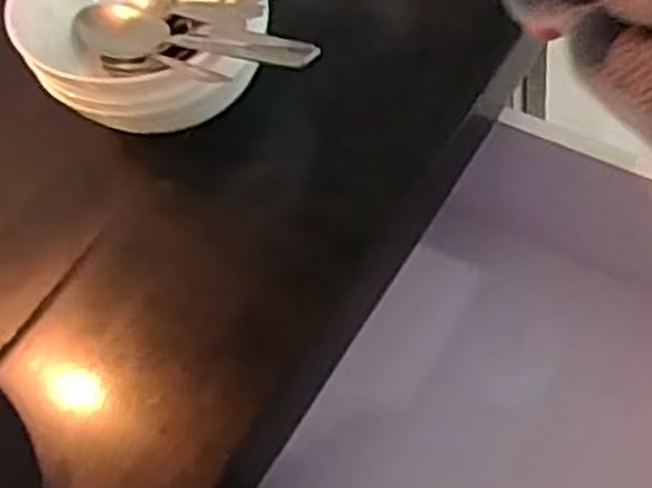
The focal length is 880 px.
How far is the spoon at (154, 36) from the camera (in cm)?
48.5
